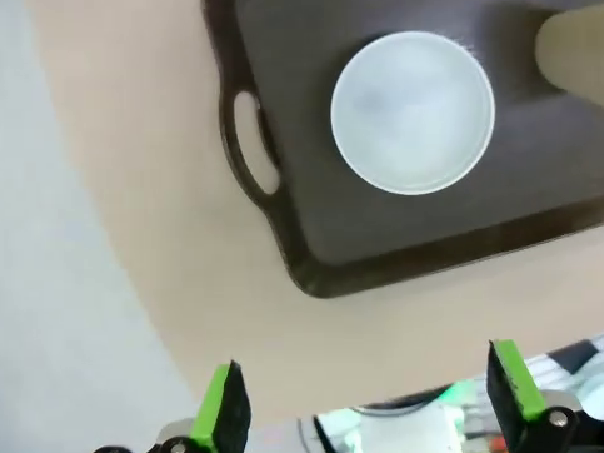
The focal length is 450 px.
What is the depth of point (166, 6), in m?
0.32
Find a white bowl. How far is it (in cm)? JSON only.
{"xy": [413, 111], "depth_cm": 34.1}
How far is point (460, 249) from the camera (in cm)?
39.1
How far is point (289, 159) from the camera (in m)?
0.36
